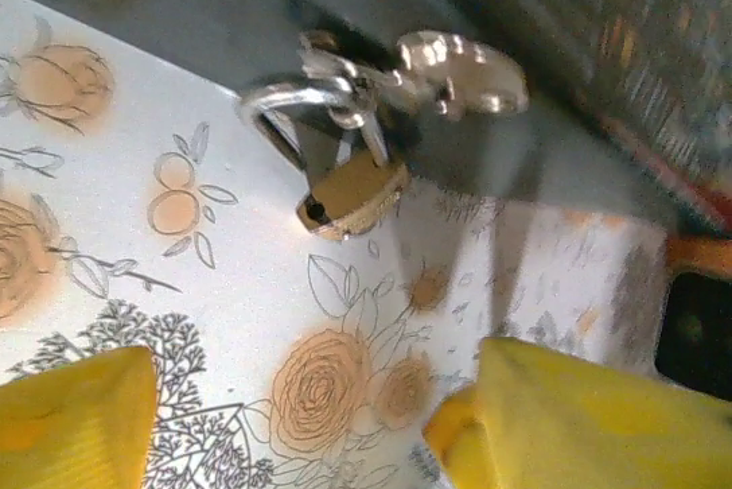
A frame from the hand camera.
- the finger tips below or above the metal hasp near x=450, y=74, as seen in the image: below
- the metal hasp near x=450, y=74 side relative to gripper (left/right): right
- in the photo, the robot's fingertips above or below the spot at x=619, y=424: above
